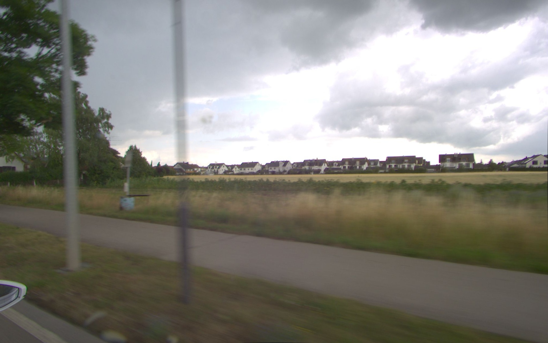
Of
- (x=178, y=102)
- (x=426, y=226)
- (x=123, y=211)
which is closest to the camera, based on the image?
(x=178, y=102)

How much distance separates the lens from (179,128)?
10.4ft

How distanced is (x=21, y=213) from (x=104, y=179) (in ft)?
129

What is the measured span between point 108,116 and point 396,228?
52.9 m

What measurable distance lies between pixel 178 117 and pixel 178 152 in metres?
0.37

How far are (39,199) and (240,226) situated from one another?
16.5 meters

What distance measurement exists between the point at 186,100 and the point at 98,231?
7062mm

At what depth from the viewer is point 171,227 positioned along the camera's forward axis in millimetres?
8917

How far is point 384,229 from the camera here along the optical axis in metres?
6.73

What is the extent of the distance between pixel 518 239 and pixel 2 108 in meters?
11.6

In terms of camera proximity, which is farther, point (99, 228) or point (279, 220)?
point (99, 228)

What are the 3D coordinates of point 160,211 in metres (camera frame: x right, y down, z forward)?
(-4.38, 1.29, 10.80)

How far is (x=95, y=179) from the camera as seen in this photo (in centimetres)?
4826

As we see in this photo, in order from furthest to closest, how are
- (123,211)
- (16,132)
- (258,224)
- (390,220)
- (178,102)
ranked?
1. (123,211)
2. (16,132)
3. (258,224)
4. (390,220)
5. (178,102)

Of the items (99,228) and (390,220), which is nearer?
(390,220)

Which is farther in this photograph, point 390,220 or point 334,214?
point 334,214

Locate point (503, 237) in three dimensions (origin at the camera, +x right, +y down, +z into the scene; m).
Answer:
(4.51, 1.16, 5.52)

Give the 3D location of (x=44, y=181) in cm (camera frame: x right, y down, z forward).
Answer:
(-3598, 66, 4397)

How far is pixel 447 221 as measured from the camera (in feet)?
18.8

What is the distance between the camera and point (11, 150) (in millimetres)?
14774

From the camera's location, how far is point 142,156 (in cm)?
5563

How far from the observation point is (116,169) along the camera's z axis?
49.4 metres

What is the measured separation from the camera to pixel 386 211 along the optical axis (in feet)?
22.3
